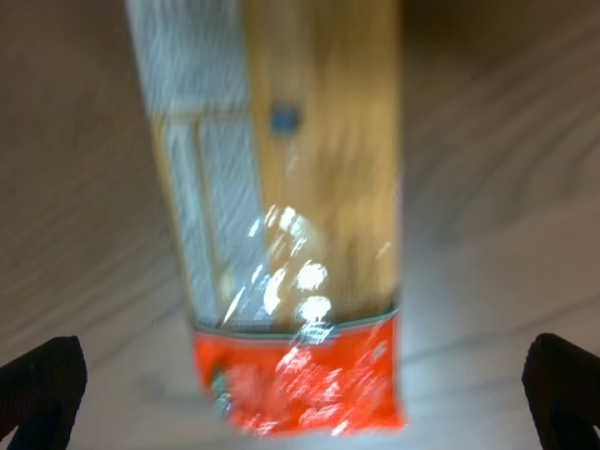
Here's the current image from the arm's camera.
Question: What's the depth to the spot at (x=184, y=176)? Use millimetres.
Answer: 140

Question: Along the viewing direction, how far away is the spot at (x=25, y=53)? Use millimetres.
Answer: 157

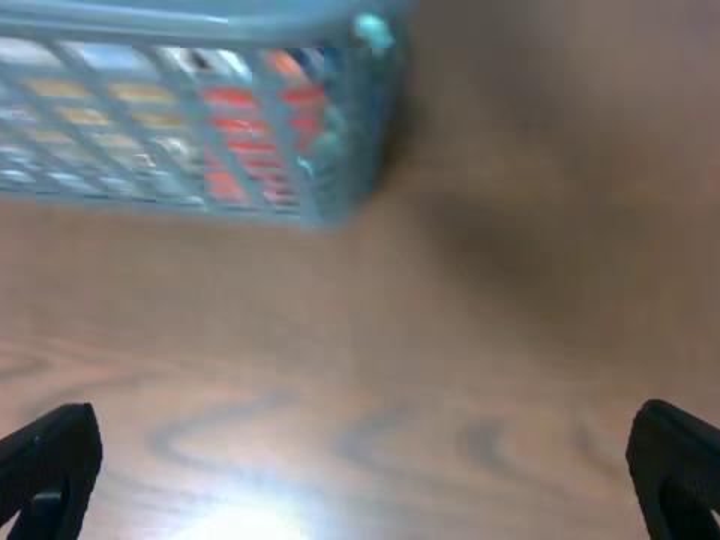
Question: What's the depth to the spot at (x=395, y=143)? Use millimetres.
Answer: 424

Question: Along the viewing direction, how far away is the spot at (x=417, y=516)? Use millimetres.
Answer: 339

